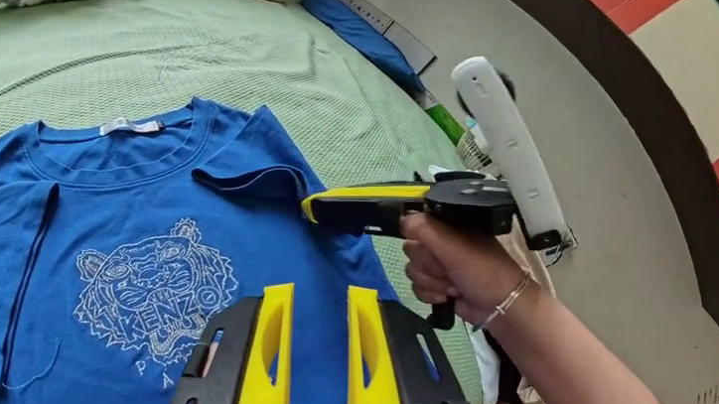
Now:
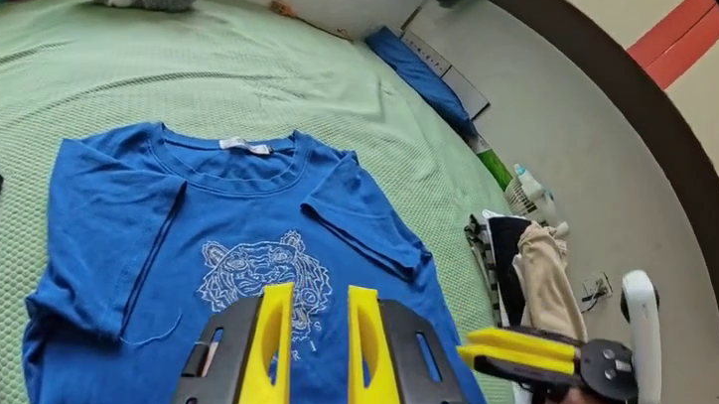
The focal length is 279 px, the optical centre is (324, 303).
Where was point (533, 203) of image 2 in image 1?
[488, 157]
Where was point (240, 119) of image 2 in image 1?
[133, 98]
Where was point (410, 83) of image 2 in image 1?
[348, 40]
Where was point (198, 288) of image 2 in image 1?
[74, 309]
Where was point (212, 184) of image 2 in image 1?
[88, 180]
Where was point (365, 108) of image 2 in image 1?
[292, 67]
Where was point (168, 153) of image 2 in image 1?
[43, 155]
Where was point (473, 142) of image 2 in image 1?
[420, 97]
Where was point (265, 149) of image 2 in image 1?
[155, 126]
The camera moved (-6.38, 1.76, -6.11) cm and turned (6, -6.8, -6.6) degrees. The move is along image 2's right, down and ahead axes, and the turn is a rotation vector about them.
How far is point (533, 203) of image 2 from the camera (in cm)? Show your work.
In image 1: (488, 157)
Lens distortion: too large to triangulate
Depth by eye ≈ 80.9 cm
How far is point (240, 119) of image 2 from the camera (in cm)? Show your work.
In image 1: (133, 98)
Lens distortion: too large to triangulate
Depth by eye ≈ 39.5 cm
